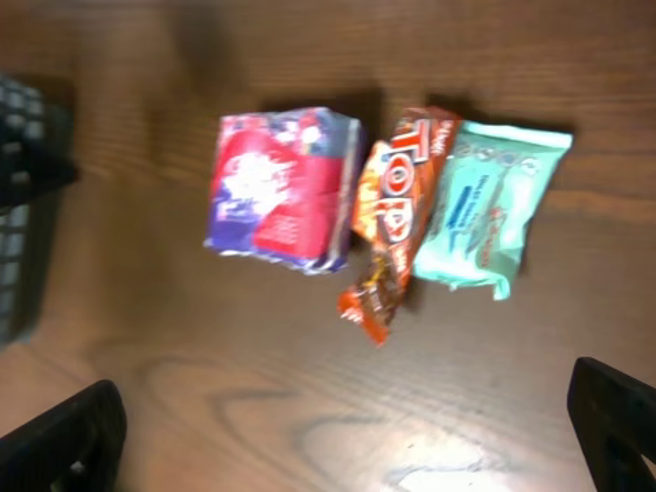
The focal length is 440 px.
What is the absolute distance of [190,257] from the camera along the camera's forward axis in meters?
0.476

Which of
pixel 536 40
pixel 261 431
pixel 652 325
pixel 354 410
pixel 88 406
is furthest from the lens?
pixel 261 431

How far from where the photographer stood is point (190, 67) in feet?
1.595

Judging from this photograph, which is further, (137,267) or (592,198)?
(137,267)

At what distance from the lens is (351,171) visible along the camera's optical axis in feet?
1.119

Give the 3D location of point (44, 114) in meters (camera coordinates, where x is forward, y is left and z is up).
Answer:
(0.552, 0.354, 0.165)

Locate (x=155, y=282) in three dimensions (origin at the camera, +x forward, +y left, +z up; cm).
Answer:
(49.9, 19.4, -4.1)

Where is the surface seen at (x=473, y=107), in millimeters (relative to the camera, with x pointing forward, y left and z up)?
(343, -113, 108)

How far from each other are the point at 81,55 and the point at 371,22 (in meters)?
0.415

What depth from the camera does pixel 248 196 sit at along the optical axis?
35.9cm

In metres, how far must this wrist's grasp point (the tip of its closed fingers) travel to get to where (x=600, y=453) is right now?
0.054

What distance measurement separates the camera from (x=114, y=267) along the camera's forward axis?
0.534 meters

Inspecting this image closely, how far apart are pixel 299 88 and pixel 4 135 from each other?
0.239 m

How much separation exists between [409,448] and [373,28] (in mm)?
356

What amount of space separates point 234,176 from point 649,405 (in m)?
0.337

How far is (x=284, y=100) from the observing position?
0.426 m

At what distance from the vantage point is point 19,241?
1.808ft

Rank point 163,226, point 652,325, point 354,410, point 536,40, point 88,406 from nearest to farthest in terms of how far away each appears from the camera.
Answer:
point 88,406 → point 652,325 → point 536,40 → point 354,410 → point 163,226

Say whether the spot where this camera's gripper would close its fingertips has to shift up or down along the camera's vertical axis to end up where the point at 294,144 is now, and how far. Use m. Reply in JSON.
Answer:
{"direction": "up", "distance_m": 0.111}

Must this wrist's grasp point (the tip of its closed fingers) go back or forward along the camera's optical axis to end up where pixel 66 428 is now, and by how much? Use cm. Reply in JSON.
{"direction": "back", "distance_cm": 2.2}

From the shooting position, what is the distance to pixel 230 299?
1.472 ft

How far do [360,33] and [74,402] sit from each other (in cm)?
38.7

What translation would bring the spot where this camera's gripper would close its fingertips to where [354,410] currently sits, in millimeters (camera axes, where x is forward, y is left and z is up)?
(286, -22, -107)

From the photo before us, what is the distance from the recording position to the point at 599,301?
0.299 meters

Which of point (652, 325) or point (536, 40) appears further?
point (536, 40)

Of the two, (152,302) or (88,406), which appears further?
(152,302)

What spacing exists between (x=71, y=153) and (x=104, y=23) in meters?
0.171
